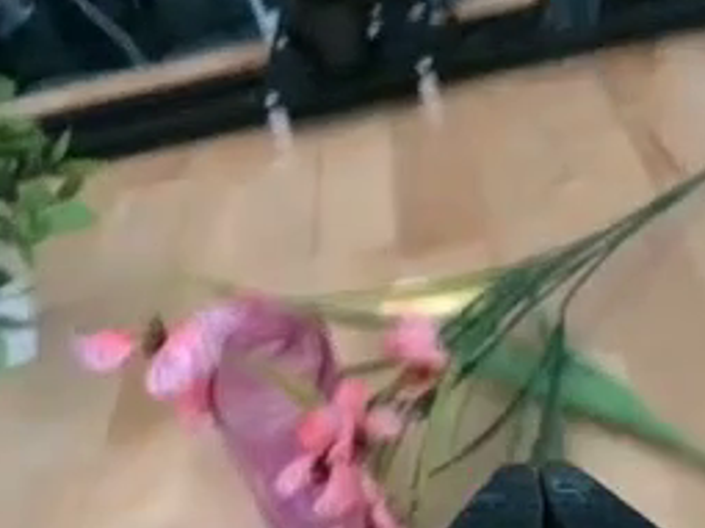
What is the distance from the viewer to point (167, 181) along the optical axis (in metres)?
0.637

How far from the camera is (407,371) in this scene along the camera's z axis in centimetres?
32.5

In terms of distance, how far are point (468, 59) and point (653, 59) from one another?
12.7cm

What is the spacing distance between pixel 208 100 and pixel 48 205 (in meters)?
0.268

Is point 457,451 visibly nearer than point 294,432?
No

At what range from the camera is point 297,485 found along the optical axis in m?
0.288

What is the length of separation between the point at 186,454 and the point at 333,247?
6.31 inches

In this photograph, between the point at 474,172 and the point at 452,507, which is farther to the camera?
the point at 474,172

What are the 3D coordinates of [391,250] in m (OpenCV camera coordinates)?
(0.022, -0.007, 0.492)

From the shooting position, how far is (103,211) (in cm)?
61.9

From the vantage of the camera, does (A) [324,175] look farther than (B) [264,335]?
Yes

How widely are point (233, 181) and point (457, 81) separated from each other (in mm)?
174

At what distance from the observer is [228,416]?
0.992 ft

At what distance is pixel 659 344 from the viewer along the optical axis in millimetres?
377

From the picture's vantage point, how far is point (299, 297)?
47.6 centimetres

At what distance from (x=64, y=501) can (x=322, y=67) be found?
1.227 ft

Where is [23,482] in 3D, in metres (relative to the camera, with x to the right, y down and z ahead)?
(-0.148, 0.099, 0.409)

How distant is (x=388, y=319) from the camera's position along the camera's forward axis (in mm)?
441

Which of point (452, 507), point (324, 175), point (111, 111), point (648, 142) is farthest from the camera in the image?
point (111, 111)

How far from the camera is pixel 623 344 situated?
383mm

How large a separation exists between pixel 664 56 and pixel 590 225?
20.8 cm

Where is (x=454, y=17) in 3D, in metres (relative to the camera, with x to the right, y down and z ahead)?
(0.076, -0.178, 0.671)

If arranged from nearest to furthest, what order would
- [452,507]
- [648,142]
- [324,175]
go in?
[452,507]
[648,142]
[324,175]
